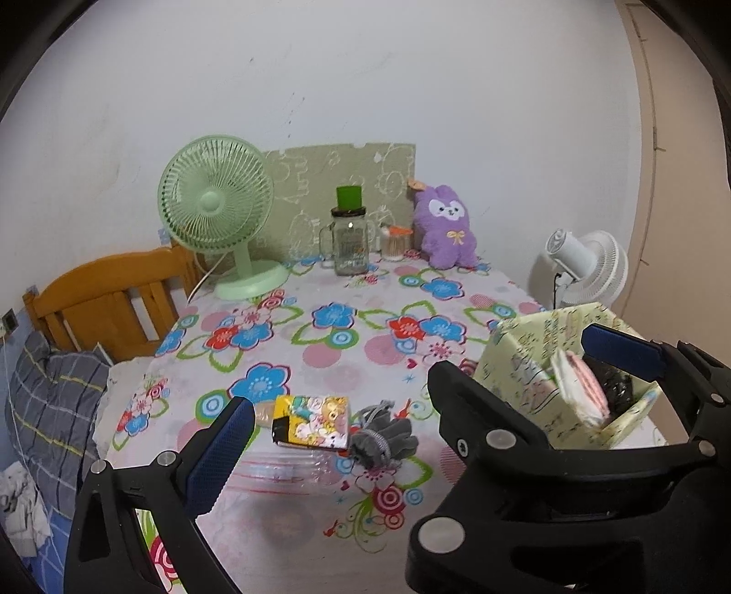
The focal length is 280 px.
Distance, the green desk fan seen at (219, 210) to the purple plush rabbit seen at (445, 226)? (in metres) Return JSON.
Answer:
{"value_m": 0.466}
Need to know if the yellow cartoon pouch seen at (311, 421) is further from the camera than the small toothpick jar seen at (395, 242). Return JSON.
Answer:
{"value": false}
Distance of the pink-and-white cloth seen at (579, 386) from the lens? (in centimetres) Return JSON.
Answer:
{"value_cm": 22.6}
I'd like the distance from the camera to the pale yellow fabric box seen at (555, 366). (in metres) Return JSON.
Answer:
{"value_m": 0.262}
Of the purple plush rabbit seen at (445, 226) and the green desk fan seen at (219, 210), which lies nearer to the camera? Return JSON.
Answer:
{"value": "green desk fan"}
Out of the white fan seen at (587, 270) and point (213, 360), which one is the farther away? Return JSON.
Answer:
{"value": "white fan seen at (587, 270)"}
